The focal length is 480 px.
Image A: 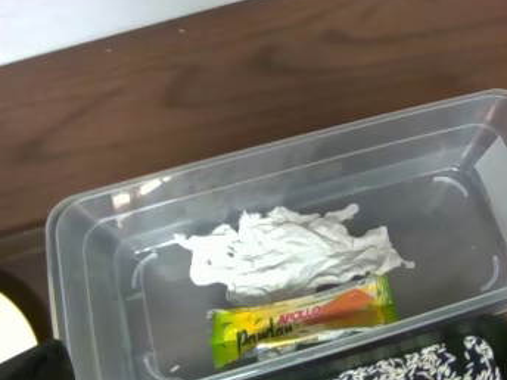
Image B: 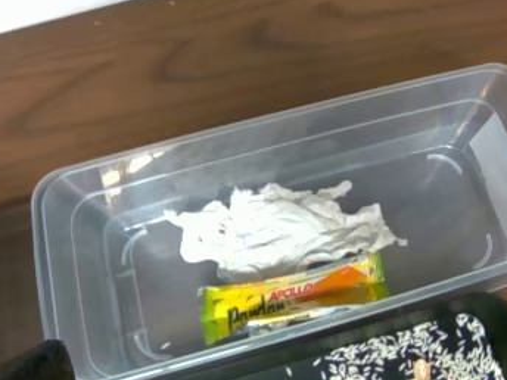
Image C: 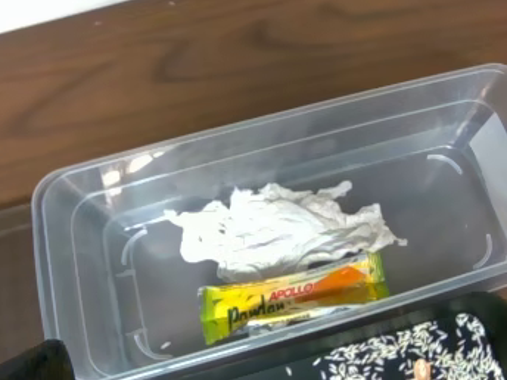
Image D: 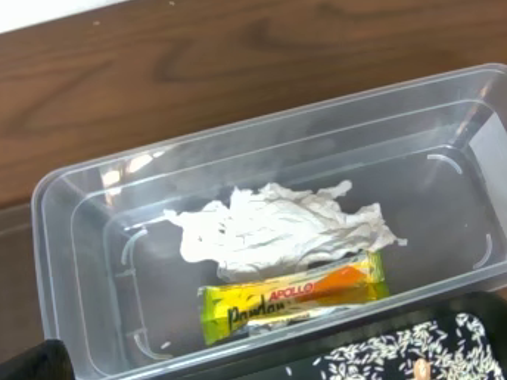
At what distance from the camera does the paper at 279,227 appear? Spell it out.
Thirty-six centimetres.
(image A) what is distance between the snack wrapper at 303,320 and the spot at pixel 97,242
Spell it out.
Fifteen centimetres.
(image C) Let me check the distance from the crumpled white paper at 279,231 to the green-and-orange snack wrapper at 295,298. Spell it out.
Five centimetres.
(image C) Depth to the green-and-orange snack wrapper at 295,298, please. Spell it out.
Thirty-four centimetres.
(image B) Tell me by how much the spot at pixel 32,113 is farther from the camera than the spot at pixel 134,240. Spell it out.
Six centimetres.
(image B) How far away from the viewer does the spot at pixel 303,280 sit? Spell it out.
Thirty-four centimetres.
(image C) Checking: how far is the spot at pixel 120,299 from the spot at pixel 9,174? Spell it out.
Fifteen centimetres.
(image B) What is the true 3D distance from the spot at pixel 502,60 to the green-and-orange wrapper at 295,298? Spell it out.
Thirty centimetres.
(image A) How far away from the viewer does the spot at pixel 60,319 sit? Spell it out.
Twenty-eight centimetres.
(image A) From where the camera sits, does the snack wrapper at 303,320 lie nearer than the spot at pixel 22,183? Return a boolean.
True
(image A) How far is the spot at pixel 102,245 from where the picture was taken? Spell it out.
Thirty-five centimetres.
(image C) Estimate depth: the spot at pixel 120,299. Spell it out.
Thirty-seven centimetres.
